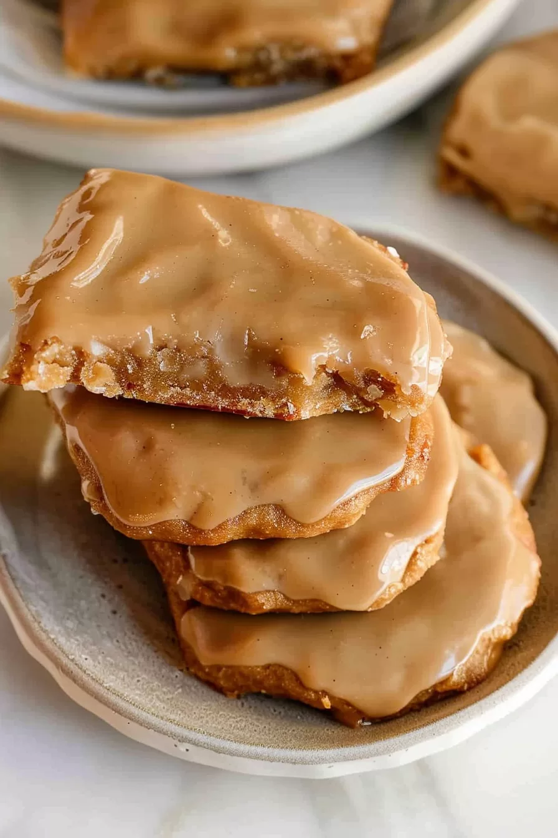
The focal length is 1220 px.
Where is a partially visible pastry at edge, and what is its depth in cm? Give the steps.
Pixel: (394, 633)
Edge pixels: (217, 687), (538, 557)
Apparent size = sqrt((538 - 217)**2 + (687 - 557)**2) = 346 px
Actual size ~ 6.3 cm
Depth = focal length * actual size / apparent size = 1220 * 6.3 / 346 = 22.2 cm
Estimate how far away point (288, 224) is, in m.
0.223
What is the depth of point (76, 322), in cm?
20.5
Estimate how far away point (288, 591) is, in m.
0.218
